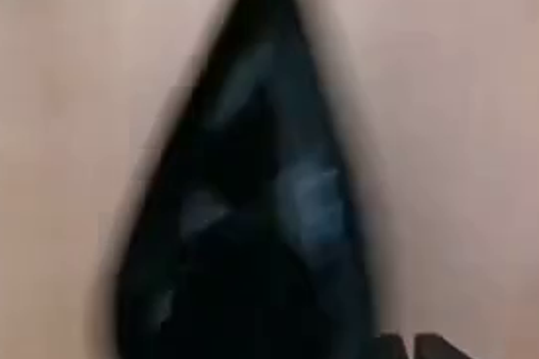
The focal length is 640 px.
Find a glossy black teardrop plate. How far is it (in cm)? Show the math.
Pixel: (245, 328)
Endpoints: (157, 161), (368, 256)
Size in pixels = √((368 - 157)² + (256 - 161)²) = 231 px
Actual size ≈ 4.4 cm
Distance from the camera = focal length · actual size / size in pixels = 640 · 4.4 / 231 = 12.2 cm
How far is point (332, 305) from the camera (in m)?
0.12
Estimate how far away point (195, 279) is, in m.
0.12
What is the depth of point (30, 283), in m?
0.12
